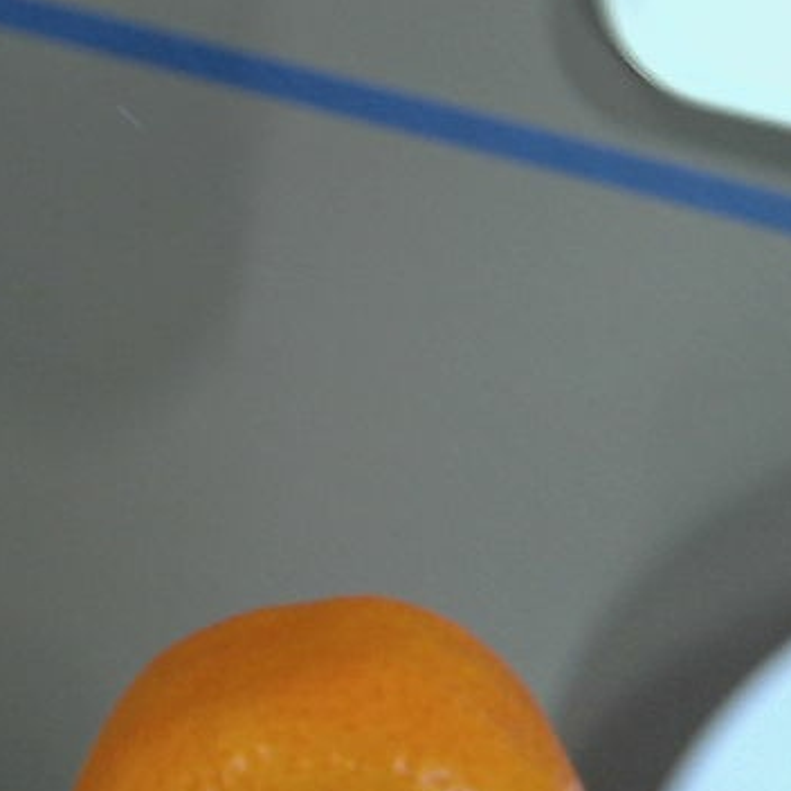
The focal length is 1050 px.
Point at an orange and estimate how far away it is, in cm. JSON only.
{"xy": [329, 720], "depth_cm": 12.4}
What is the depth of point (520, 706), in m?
0.141
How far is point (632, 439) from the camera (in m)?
0.268
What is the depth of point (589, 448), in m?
0.268
